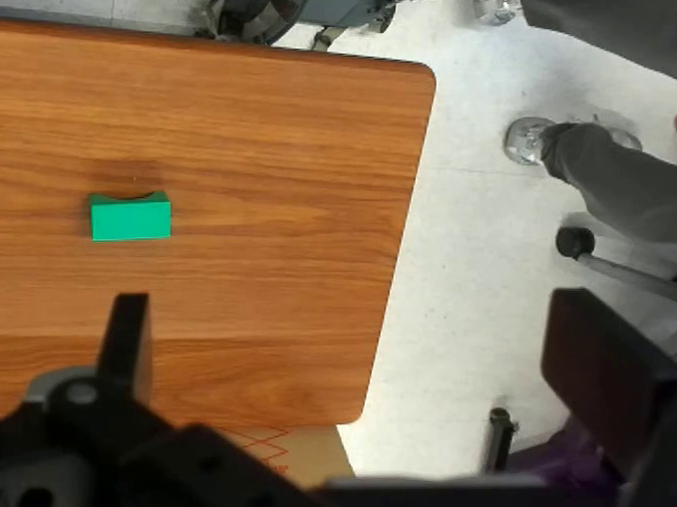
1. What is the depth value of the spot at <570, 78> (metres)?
~1.46 m
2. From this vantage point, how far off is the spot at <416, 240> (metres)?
~1.49 m
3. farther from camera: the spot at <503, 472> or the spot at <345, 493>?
the spot at <503, 472>
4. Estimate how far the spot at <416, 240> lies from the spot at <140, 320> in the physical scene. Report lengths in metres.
~1.36 m
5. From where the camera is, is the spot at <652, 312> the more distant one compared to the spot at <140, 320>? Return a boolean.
true
